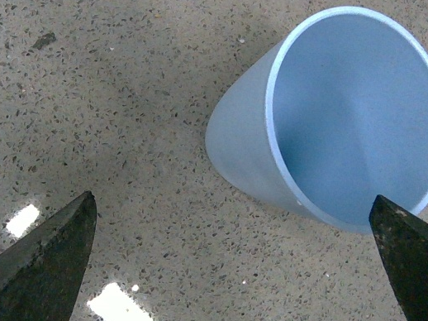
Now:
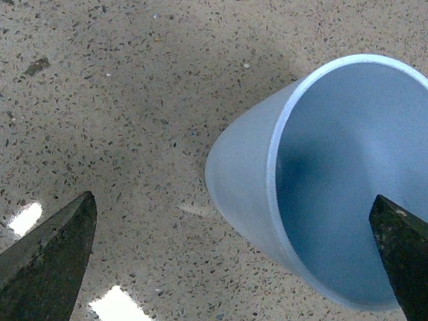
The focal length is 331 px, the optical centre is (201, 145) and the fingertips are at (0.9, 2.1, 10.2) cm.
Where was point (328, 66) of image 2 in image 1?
[311, 19]
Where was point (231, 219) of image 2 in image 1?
[235, 181]
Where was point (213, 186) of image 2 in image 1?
[215, 152]
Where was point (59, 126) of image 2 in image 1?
[66, 97]
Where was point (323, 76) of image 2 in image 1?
[307, 29]
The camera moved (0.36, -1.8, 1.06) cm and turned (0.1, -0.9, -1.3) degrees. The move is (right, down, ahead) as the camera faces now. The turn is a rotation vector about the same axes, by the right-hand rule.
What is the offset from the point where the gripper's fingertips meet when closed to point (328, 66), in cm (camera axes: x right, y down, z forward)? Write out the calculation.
Match in image 1: (311, 19)
Lens distortion: small
Corrected for the turn = (311, 19) rotated by (-0.1, 0.9, 1.3) degrees = (320, 22)
Parallax in y = 22 − 66 = -44 px
Pixels from centre = 22 − 145 = -123 px
Depth = (focal length × move down − pixels from centre × move ahead) ÷ parallax = (331 × (-1.8) − (-123) × 1.06) ÷ (-44) = (-595.8 − (-130.38)) ÷ (-44) = -465.42 ÷ (-44) = 10.6 cm
Right of the camera = (x − centre x) × depth ÷ focal length = (328 − 201) × 10.6 ÷ 331 = 4.1 cm
Down from the camera = (y − centre y) × depth ÷ focal length = (66 − 145) × 10.6 ÷ 331 = -2.5 cm
From the fingertips = (right, down, depth) − fingertips = (4.1, -2.5, 10.6) − (0.9, 2.1, 10.2) = (3.2, -4.6, 0.4) cm
Would the fingertips close on that exact spot? no
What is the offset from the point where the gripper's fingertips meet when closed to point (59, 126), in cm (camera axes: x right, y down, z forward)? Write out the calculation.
Match in image 1: (66, 97)
Lens distortion: small
Corrected for the turn = (66, 97) rotated by (-0.1, 0.9, 1.3) degrees = (73, 95)
Parallax in y = 95 − 126 = -31 px
Pixels from centre = 95 − 145 = -50 px
Depth = (focal length × move down − pixels from centre × move ahead) ÷ parallax = (331 × (-1.8) − (-50) × 1.06) ÷ (-31) = (-595.8 − (-53)) ÷ (-31) = -542.8 ÷ (-31) = 17.5 cm
Right of the camera = (x − centre x) × depth ÷ focal length = (59 − 201) × 17.5 ÷ 331 = -7.5 cm
Down from the camera = (y − centre y) × depth ÷ focal length = (126 − 145) × 17.5 ÷ 331 = -1.0 cm
From the fingertips = (right, down, depth) − fingertips = (-7.5, -1.0, 17.5) − (0.9, 2.1, 10.2) = (-8.4, -3.1, 7.3) cm
Would the fingertips close on that exact spot? no
